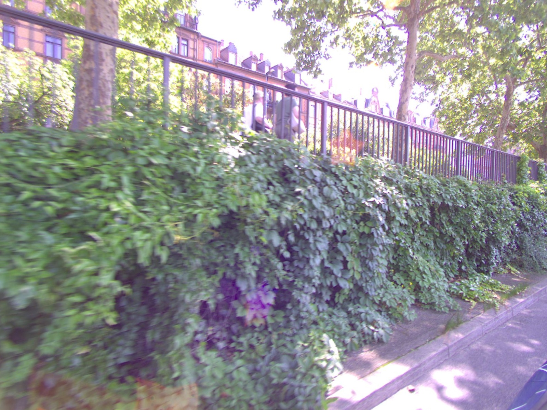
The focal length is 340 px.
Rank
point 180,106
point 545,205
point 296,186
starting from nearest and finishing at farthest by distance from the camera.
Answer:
point 180,106, point 296,186, point 545,205

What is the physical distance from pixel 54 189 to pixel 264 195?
1529 millimetres

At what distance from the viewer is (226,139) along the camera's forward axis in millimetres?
3108

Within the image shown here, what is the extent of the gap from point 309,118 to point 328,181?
106 centimetres

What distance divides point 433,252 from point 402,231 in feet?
4.27

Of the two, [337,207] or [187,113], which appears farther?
[337,207]

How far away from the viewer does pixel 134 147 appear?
237 cm

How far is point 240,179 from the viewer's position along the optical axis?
8.69 ft

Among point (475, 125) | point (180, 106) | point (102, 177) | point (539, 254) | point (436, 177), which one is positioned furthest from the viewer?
point (475, 125)

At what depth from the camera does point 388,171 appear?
15.8 ft

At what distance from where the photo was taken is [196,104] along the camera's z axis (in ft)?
10.1

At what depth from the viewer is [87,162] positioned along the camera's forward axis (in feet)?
7.34

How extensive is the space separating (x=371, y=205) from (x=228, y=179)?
1.97 m

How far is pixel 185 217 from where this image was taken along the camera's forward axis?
2.34m

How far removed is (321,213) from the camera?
3.17 m

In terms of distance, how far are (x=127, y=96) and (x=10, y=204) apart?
3.80 ft

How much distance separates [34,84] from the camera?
2286mm

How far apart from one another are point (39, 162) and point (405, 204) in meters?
3.94

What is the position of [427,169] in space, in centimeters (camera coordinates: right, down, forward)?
(270, -59, 589)

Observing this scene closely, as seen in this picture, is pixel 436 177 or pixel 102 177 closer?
pixel 102 177

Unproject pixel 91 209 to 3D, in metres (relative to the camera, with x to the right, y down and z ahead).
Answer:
(-1.07, 0.03, 2.02)

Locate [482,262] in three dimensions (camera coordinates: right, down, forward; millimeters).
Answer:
(4125, 1103, 6662)

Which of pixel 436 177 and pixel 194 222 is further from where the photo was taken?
pixel 436 177
